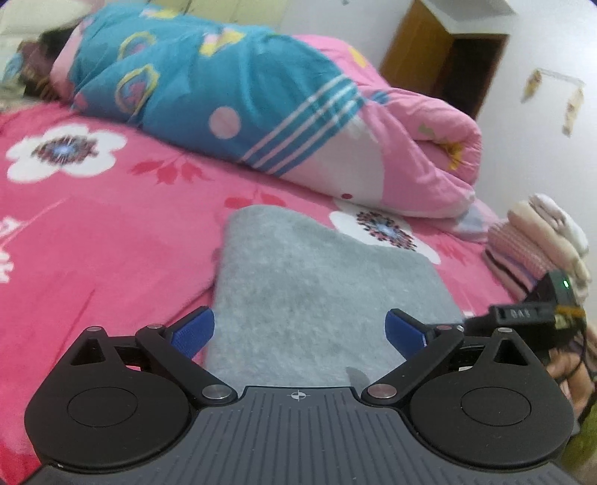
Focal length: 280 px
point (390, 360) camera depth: 0.185 m
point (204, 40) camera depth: 0.466 m
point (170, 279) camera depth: 0.228 m
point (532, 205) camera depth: 0.537 m
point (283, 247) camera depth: 0.232 m
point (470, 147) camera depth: 0.638 m
